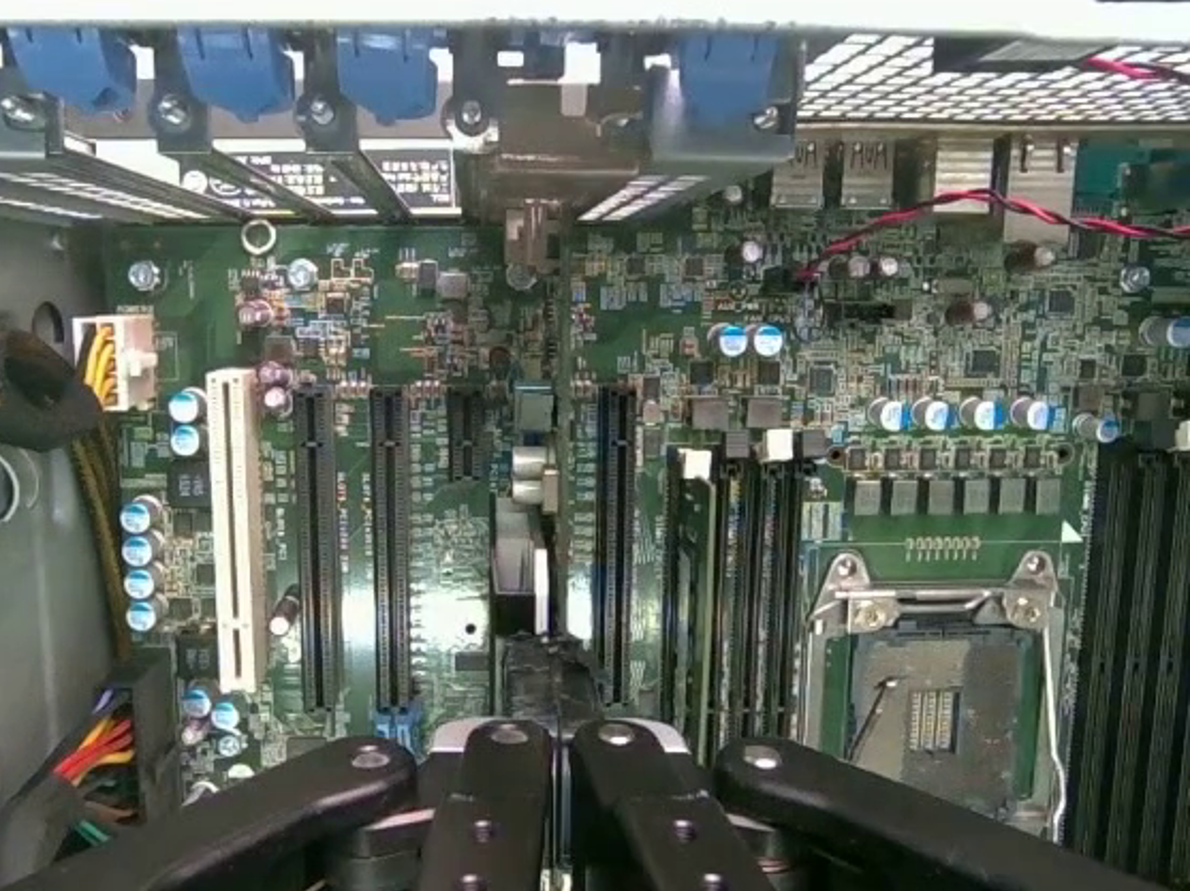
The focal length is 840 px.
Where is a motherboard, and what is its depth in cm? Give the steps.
Pixel: (789, 475)
Endpoints: (122, 446), (1097, 490)
Apparent size = √((1097 - 122)² + (490 - 446)²) = 976 px
True size ≈ 27.4 cm
Distance from the camera = focal length · true size / apparent size = 840 · 27.4 / 976 = 23.6 cm
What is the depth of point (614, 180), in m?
0.132
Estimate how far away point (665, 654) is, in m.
0.238
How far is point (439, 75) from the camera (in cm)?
11.3
